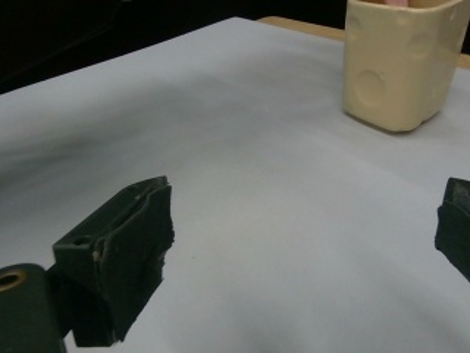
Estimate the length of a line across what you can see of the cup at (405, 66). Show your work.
Real size ≈ 9.7 cm
Edge pixels: (344, 66), (456, 66)
Size in pixels = 456 - 344 = 112 px
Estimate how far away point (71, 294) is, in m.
0.062
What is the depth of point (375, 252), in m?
0.205
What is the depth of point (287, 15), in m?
0.761
